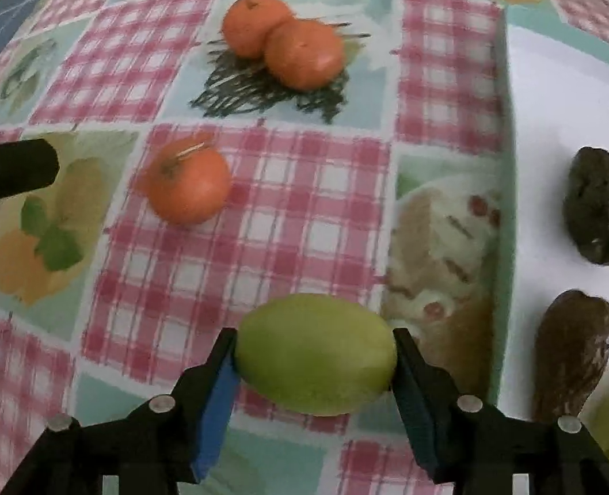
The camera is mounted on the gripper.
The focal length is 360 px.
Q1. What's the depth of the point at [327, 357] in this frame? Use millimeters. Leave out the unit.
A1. 90

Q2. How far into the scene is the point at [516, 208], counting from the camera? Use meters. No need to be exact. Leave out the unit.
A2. 0.10

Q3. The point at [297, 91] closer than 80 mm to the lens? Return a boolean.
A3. False

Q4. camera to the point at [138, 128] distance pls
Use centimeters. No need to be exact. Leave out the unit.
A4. 17

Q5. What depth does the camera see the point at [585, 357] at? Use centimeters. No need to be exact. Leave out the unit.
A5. 9

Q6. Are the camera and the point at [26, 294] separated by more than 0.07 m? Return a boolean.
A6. True

